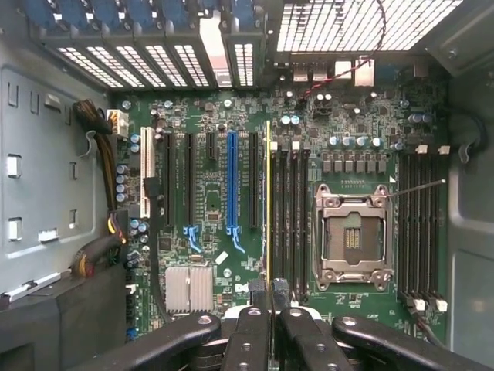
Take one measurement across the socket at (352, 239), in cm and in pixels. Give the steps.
True size ≈ 8.4 cm
Endpoints: (352, 195), (352, 283)
Size in pixels = 283 - 195 = 88 px
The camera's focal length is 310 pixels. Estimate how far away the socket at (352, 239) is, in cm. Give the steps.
Depth = focal length * true size / size in pixels = 310 * 8.4 / 88 = 29.6 cm
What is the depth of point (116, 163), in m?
0.298
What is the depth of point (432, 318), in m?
0.293
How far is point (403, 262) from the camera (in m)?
0.289
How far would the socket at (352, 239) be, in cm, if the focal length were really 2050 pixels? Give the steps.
Depth = focal length * true size / size in pixels = 2050 * 8.4 / 88 = 195.7 cm
